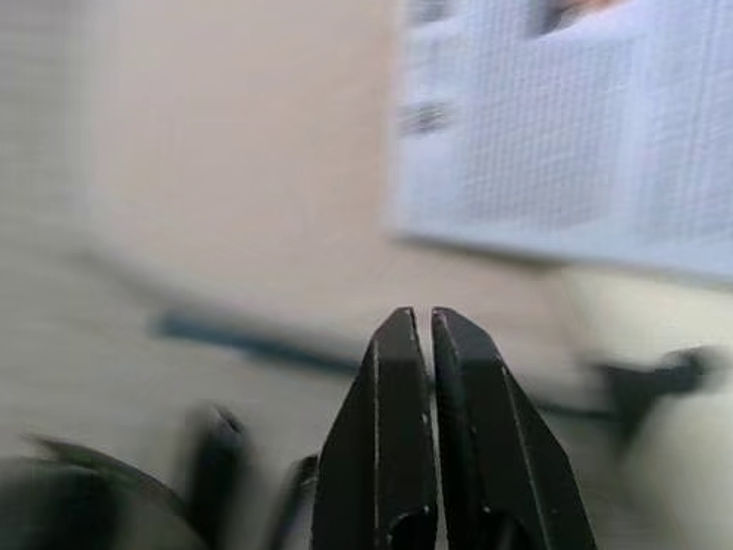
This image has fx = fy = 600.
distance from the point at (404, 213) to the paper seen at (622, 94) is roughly 0.099 m
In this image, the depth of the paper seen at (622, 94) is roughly 0.220 m.
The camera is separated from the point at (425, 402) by 0.079 m.
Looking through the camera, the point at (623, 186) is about 0.224 m away.
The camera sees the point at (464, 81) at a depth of 0.243 m.
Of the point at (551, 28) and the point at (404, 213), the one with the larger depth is the point at (404, 213).
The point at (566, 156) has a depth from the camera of 0.231 m.
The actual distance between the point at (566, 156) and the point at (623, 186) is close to 0.024 m.
